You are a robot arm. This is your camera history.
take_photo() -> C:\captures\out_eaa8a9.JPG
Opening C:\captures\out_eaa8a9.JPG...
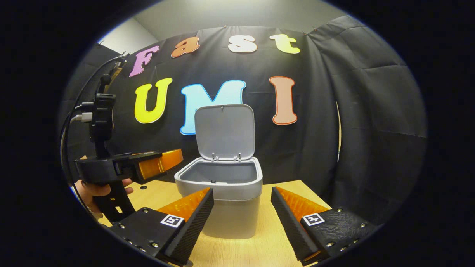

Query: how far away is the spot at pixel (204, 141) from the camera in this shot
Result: Approx. 391 millimetres
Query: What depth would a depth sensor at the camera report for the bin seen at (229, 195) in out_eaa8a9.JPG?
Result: Approx. 200 millimetres
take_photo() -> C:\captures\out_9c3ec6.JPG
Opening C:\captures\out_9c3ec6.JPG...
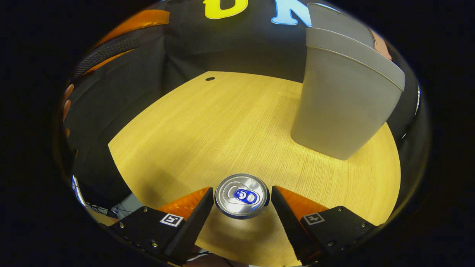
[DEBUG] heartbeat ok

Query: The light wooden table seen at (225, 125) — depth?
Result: Approx. 309 millimetres
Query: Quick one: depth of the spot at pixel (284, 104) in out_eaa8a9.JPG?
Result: Approx. 605 millimetres
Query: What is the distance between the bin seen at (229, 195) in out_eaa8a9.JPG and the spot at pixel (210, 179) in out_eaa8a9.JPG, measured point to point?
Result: Approx. 217 millimetres
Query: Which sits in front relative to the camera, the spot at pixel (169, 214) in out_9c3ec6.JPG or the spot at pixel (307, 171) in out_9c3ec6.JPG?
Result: The spot at pixel (169, 214) in out_9c3ec6.JPG
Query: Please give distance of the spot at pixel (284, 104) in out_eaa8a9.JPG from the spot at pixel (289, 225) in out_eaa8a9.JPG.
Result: Approx. 631 millimetres
